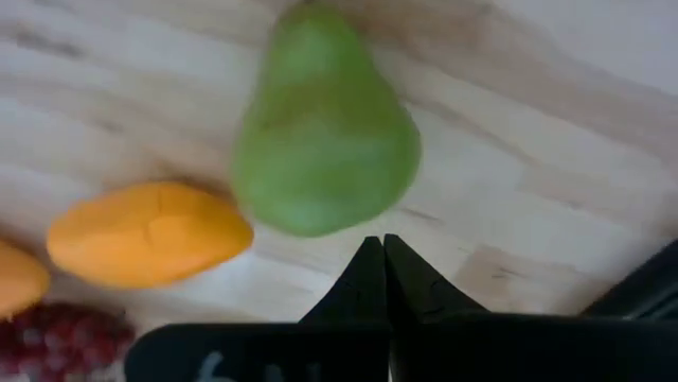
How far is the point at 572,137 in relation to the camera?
0.169 metres

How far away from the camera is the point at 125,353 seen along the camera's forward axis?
36mm

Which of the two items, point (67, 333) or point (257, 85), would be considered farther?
point (67, 333)

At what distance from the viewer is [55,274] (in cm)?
25.4

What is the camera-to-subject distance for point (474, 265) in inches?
8.95

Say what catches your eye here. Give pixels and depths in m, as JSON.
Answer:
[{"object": "pear", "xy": [322, 126], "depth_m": 0.112}]

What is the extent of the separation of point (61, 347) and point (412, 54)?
30.8cm

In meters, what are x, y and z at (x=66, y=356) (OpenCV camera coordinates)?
(-0.204, 0.121, 0.253)

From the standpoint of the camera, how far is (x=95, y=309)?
274mm

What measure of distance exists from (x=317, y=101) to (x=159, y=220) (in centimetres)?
10.2

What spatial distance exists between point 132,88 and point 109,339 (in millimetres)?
209

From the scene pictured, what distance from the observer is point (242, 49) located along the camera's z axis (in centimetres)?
15.2

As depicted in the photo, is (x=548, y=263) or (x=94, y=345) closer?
(x=548, y=263)

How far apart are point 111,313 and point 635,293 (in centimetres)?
39.1

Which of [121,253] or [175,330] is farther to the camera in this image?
[121,253]

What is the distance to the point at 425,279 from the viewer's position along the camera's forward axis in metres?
0.074

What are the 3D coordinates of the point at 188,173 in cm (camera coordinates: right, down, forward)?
(-8.6, -1.1, 19.4)

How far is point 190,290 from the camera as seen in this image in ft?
0.846
